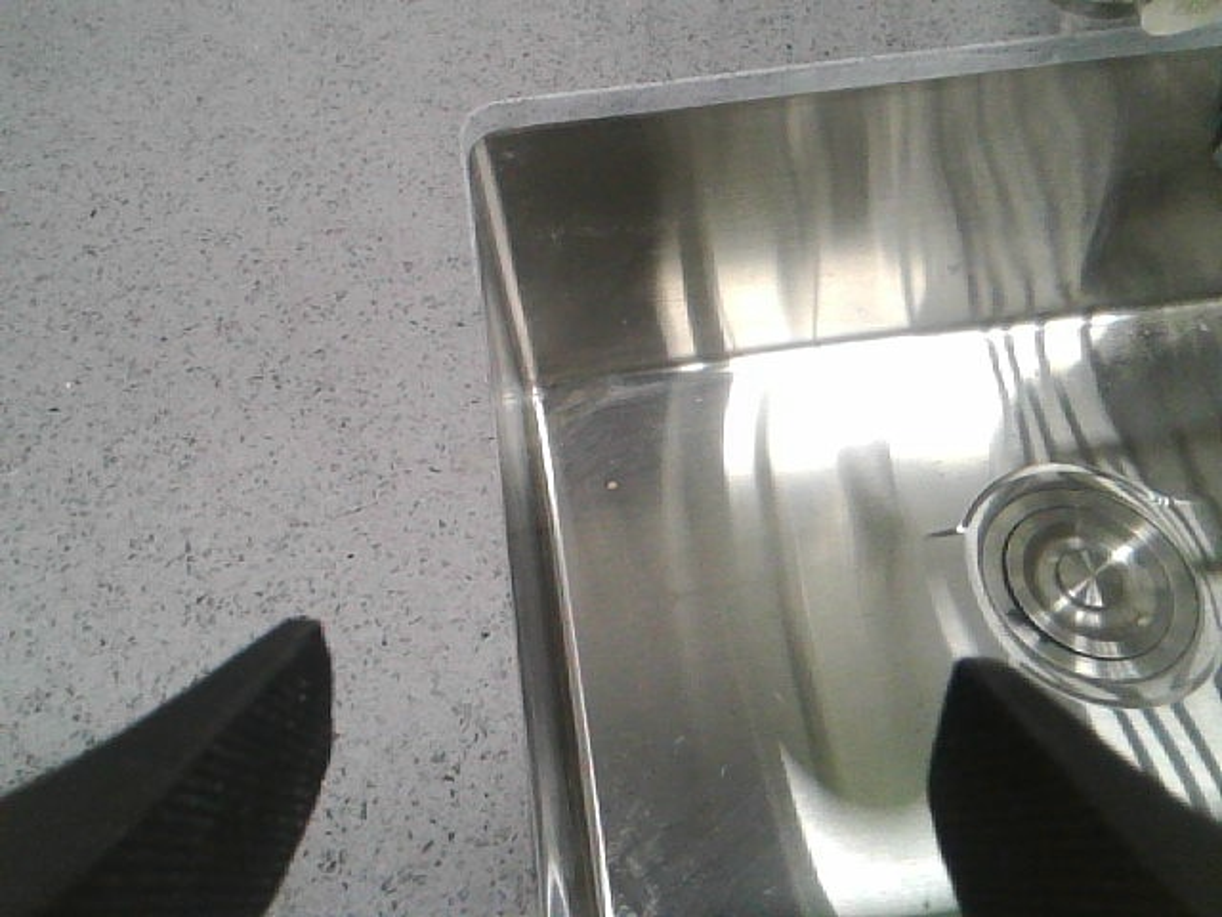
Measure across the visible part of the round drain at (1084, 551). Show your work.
Physical span ≈ 12.6 cm
Edges: (1068, 465), (1114, 705)
Span in the image = √((1114 − 1068)² + (705 − 465)²) = 244 px
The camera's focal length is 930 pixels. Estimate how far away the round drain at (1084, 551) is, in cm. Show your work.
Depth = focal length × physical span / span in the image = 930 × 12.6 / 244 = 48.0 cm
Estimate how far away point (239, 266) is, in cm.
34.0
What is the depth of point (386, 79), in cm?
39.1
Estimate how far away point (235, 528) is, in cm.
28.8
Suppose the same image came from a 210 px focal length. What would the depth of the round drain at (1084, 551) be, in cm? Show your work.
Depth = focal length × physical span / span in the image = 210 × 12.6 / 244 = 10.8 cm
